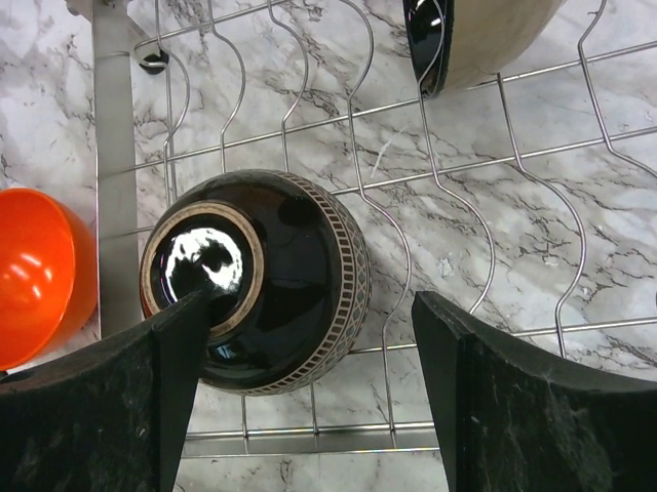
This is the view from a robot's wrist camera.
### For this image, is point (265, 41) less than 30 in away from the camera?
Yes.

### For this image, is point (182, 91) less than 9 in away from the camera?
No.

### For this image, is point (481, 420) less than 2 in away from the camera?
No.

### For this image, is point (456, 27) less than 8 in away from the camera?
Yes.

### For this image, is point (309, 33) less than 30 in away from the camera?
Yes.

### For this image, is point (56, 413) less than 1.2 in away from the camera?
No.

